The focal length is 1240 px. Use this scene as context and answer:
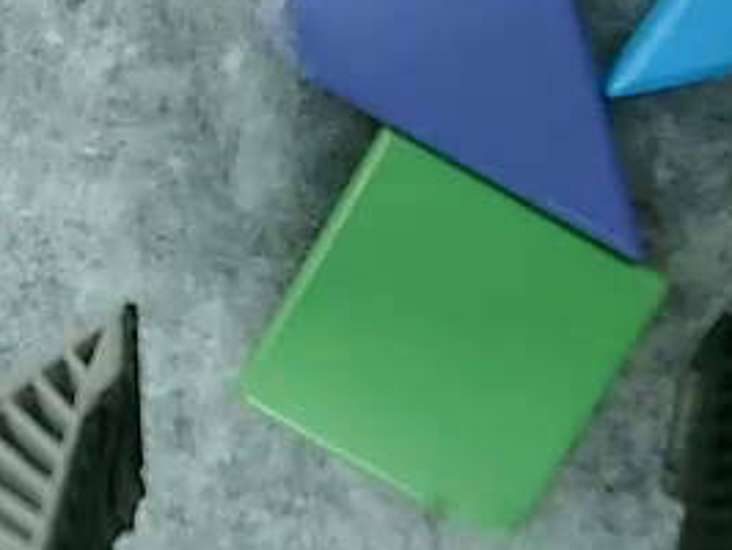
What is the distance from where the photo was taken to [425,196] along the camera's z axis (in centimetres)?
13.6

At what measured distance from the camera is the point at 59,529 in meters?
0.096

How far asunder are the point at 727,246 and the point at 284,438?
0.185 ft

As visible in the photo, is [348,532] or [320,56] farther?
[348,532]

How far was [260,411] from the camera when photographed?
0.151 m

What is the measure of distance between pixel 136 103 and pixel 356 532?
0.192 ft

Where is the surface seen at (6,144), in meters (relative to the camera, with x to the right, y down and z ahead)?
(-0.043, -0.016, 0.145)

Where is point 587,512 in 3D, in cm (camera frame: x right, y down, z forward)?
(2.6, 2.8, 15.3)

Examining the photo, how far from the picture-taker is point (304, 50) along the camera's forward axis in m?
0.133

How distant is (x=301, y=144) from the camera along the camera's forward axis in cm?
14.5

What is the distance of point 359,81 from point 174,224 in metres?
0.030

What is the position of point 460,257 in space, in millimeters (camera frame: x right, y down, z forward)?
(10, -2, 137)

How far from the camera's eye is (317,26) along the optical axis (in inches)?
5.20

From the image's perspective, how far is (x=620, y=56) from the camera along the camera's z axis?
5.54 inches

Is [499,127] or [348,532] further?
[348,532]

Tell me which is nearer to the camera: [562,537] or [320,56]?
[320,56]

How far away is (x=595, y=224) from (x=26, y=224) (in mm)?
67

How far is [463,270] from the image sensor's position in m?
0.137

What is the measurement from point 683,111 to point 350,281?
43 mm

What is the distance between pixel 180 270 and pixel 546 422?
0.046 metres

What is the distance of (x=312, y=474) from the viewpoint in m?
0.153
